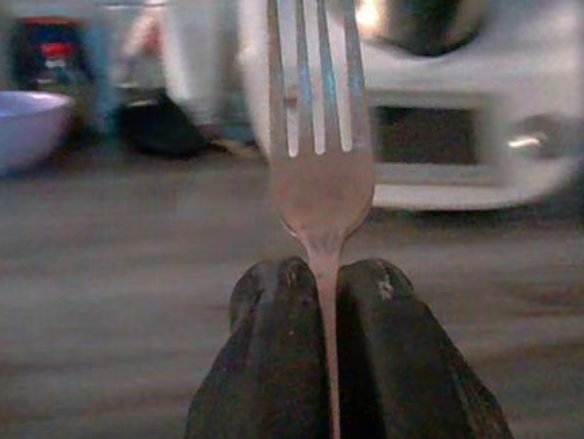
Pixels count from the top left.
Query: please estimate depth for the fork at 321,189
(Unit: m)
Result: approximately 0.114 meters
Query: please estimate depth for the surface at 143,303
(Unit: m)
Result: approximately 0.284 meters
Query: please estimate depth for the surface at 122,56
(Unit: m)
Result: approximately 0.602 meters
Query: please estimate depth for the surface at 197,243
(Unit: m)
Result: approximately 0.361 meters
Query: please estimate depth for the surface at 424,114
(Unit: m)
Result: approximately 0.426 meters
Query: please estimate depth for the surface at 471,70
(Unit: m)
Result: approximately 0.440 meters
